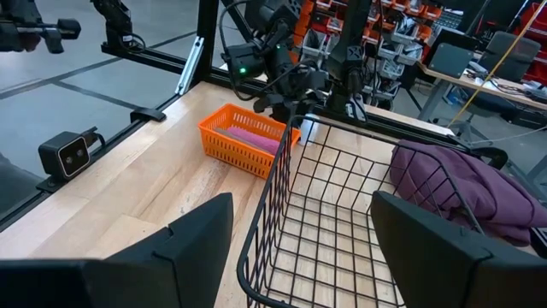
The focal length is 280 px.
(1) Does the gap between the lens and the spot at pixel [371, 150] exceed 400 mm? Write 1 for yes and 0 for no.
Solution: 1
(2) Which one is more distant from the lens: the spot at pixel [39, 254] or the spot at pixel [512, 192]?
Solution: The spot at pixel [512, 192]
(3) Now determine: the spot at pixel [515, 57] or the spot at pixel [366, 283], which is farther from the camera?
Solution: The spot at pixel [515, 57]
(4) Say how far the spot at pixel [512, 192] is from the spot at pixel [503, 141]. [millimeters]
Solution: 3418 mm
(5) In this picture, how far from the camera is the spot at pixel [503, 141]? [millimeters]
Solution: 3083 mm
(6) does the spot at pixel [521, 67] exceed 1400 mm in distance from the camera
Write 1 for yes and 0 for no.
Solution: 1
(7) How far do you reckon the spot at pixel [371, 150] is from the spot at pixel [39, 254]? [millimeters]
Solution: 580 mm
